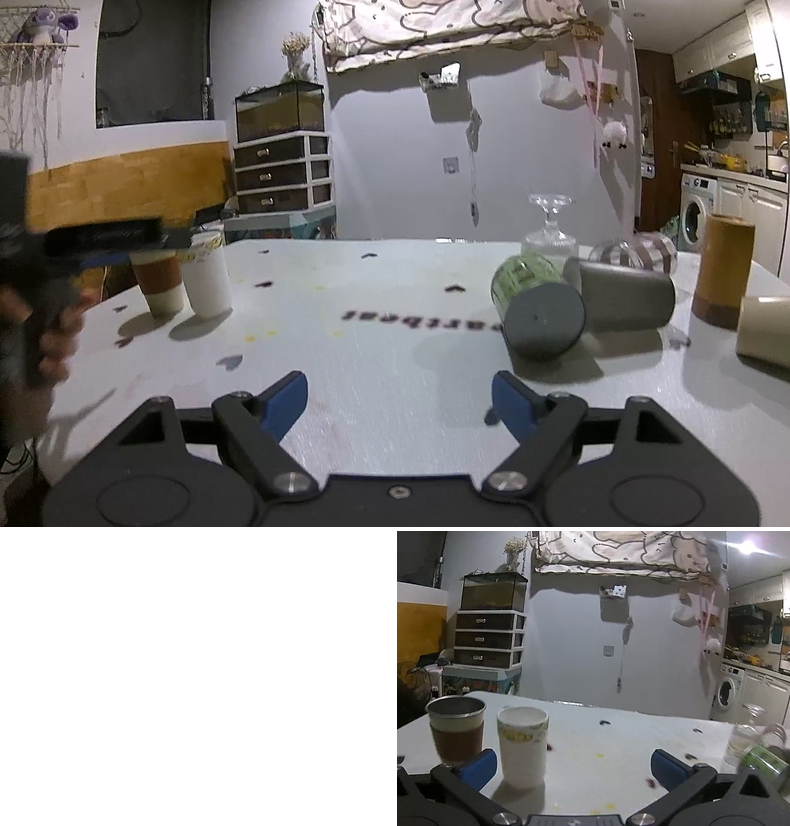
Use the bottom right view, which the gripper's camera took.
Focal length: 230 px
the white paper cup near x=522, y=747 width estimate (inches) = 2
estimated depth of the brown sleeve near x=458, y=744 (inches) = 10
